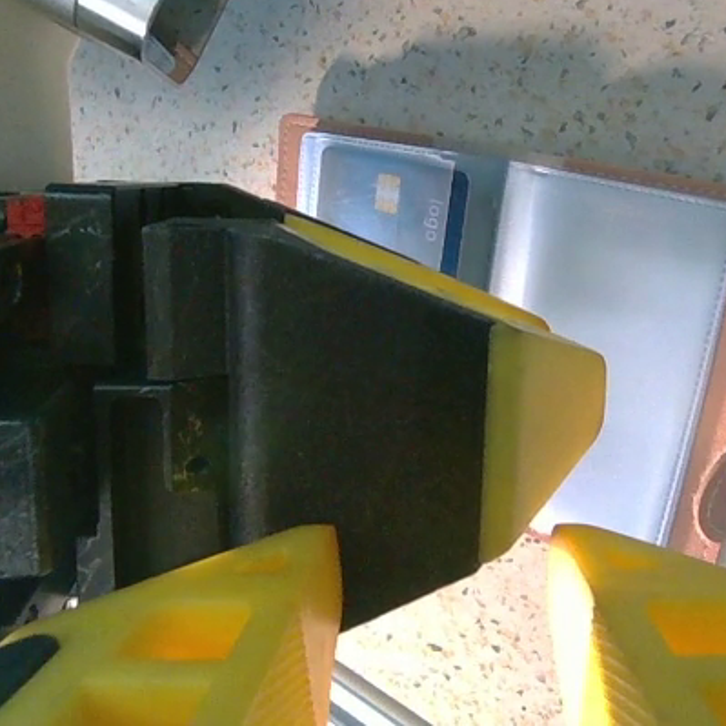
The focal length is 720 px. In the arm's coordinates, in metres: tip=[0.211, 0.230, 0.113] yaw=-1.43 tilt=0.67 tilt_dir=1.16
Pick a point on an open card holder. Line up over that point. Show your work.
Open card holder: at (612, 308)
Spot straight below the gripper: (456, 550)
Gap right in the image ≈ -0.014 m (as if seen from straight overhead; perspective puts the point's pixel right of the landing spot)
Gap up in the image ≈ 0.021 m
Image right, in the arm's axes = (cos(yaw), sin(yaw)) = (cos(-1.43), sin(-1.43)) = (0.140, -0.990)
Image up, in the arm's axes = (-sin(yaw), cos(yaw)) = (0.990, 0.140)
Move = gap right × image right + gap up × image up = -0.014 × (0.140, -0.990) + 0.021 × (0.990, 0.140) = (0.019, 0.017) m
New position = tip + move = (0.211, 0.230) + (0.019, 0.017) = (0.230, 0.247) m
Length of the move = √(0.019² + 0.017²) = 0.025 m
Already lined up (within 0.02 m)? 0.025 ≥ 0.02, so no
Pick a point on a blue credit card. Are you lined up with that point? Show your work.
Blue credit card: at (393, 208)
Spot straight below the gripper: (456, 550)
Gap right in the image ≈ -0.077 m
Gap up in the image ≈ 0.046 m
Image right, in the arm's axes = (cos(yaw), sin(yaw)) = (cos(-1.43), sin(-1.43)) = (0.140, -0.990)
Image up, in the arm's axes = (-sin(yaw), cos(yaw)) = (0.990, 0.140)
Move = gap right × image right + gap up × image up = -0.077 × (0.140, -0.990) + 0.046 × (0.990, 0.140) = (0.035, 0.083) m
New position = tip + move = (0.211, 0.230) + (0.035, 0.083) = (0.246, 0.313) m
Length of the move = √(0.035² + 0.083²) = 0.090 m
Lined up (within 0.02 m)? 0.090 ≥ 0.02, so no
